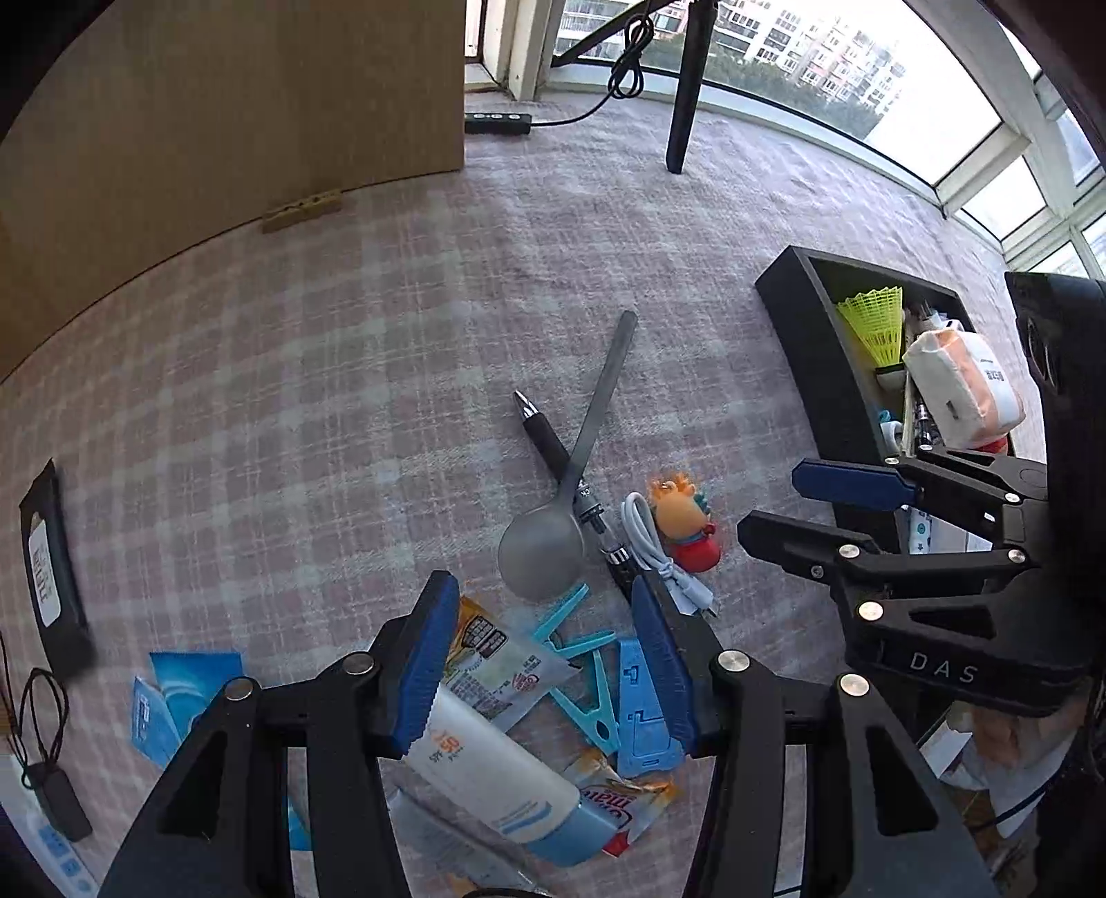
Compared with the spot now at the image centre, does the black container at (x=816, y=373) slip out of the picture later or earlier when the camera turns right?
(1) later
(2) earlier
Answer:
1
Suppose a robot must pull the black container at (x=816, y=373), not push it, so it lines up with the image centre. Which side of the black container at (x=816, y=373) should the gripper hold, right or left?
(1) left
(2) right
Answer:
1
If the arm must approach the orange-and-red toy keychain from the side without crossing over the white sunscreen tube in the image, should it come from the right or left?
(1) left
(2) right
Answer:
2
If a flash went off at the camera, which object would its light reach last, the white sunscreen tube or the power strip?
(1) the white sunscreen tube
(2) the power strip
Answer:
2
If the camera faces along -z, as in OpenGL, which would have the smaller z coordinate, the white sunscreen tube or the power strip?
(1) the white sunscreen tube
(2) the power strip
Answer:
2
